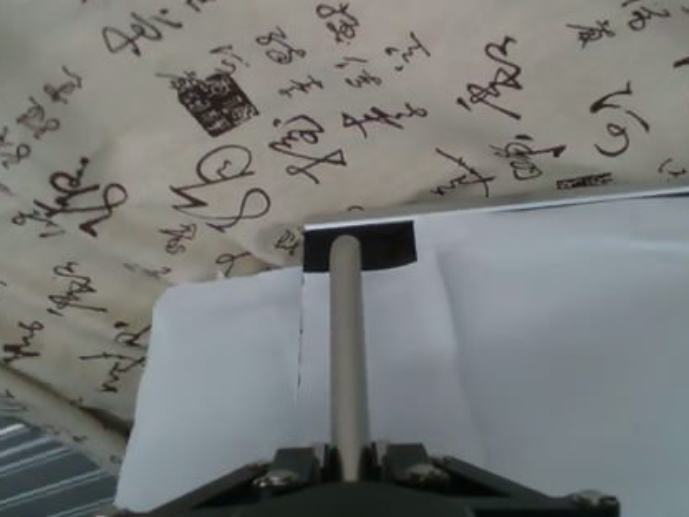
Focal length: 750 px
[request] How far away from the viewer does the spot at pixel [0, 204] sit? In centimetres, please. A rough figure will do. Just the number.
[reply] 41
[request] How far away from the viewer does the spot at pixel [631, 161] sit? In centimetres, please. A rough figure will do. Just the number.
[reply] 38
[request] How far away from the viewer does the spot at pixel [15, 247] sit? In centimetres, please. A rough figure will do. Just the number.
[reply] 43
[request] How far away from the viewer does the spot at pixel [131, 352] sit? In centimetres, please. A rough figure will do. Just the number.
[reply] 47
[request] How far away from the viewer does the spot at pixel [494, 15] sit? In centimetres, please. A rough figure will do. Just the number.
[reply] 34
